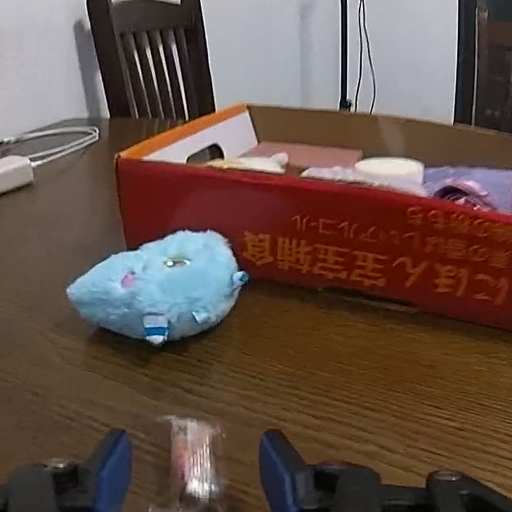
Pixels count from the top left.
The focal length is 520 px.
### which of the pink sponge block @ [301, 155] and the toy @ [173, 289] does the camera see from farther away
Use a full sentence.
Seen from the camera, of the pink sponge block @ [301, 155] and the toy @ [173, 289] the further one is the pink sponge block.

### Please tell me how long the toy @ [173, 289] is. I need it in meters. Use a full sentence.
The true length of the toy @ [173, 289], not its pixel size, is 0.082 meters.

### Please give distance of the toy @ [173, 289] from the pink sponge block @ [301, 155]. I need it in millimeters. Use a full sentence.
The 3D distance between the toy @ [173, 289] and the pink sponge block @ [301, 155] comes to 256 millimeters.

